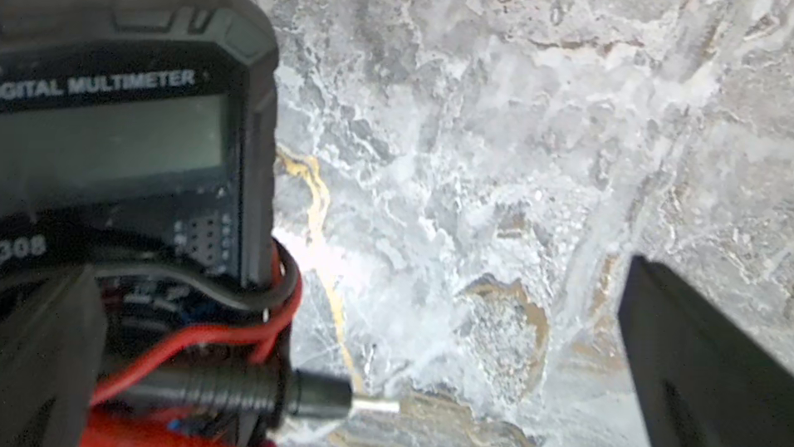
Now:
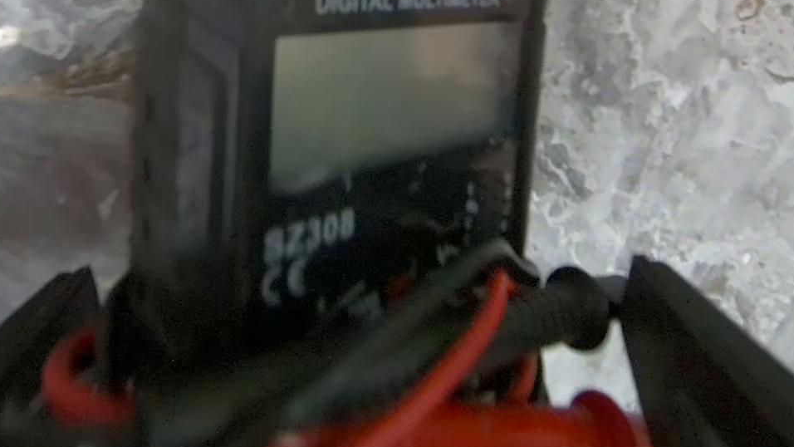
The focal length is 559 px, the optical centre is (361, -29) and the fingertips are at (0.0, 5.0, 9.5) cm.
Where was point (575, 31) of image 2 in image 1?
[362, 26]
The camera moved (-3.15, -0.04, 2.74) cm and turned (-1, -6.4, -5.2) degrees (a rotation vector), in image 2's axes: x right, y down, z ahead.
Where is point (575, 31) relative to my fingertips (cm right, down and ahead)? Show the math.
Same point in image 1: (362, 26)
Lens distortion: small
With the camera's turn undone = (362, 26) rotated by (1, 6.4, 5.2) degrees = (420, 19)
Disparity in x = 420 - 575 = -155 px
Pixels from centre = 420 - 361 = 59 px
Depth = (focal length * move right - pixels from centre * move ahead) / disparity = (559 * (-3.15) - 59 * 2.74) / (-155) = (-1760.85 - 161.66) / (-155) = -1922.51 / (-155) = 12.4 cm
Right of the camera = (x - centre x) * depth / focal length = (575 - 361) * 12.4 / 559 = 4.7 cm
Down from the camera = (y - centre y) * depth / focal length = (31 - (-29)) * 12.4 / 559 = 1.3 cm
From the fingertips = (right, down, depth) - fingertips = (4.7, 1.3, 12.4) - (0.0, 5.0, 9.5) = (4.7, -3.7, 2.9) cm
Between the fingers? no
